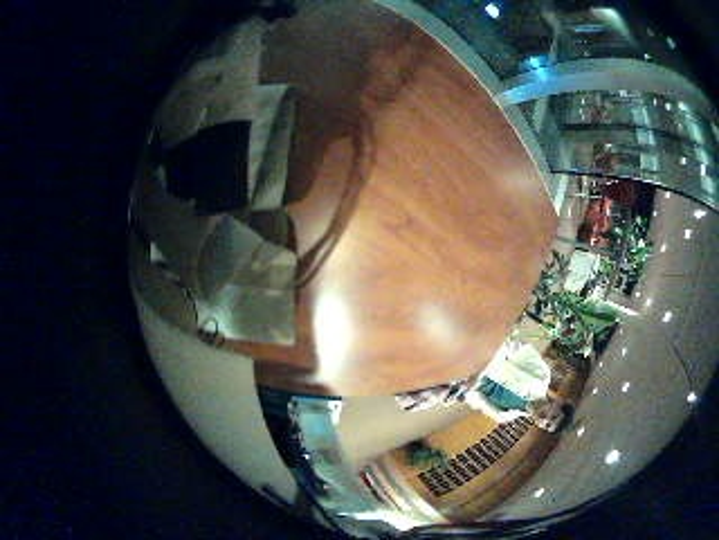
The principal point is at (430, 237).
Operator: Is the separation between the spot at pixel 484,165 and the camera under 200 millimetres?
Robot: no
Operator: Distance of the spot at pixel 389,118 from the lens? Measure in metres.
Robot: Its depth is about 0.168 metres.
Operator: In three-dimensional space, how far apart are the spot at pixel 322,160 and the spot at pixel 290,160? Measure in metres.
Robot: Estimated: 0.033 metres.
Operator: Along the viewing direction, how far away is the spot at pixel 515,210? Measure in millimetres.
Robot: Around 339 millimetres.
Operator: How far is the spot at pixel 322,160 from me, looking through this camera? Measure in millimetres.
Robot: Depth: 144 millimetres.
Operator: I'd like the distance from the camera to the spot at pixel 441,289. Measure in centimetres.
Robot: Its depth is about 27.5 centimetres.
